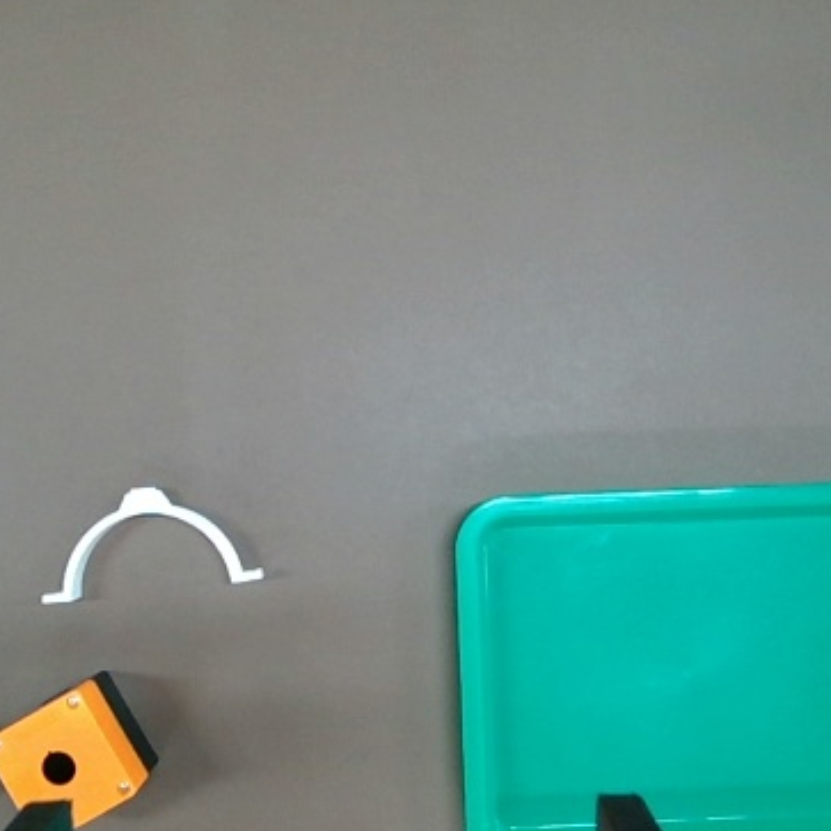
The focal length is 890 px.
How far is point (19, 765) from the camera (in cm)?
56.1
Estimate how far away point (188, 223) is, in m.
0.623
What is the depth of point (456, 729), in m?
0.630
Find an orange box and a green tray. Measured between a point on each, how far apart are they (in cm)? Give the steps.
Orange box: pixel (81, 749), depth ~ 56.2 cm
Green tray: pixel (717, 653), depth ~ 63.1 cm
Difference across the image ~ 43.3 cm
Depth difference = 63.1 - 56.2 = 6.9 cm
Straight-line distance = sqrt(difference across the image**2 + depth difference**2) = sqrt(43.3**2 + 6.9**2) = 43.8 cm
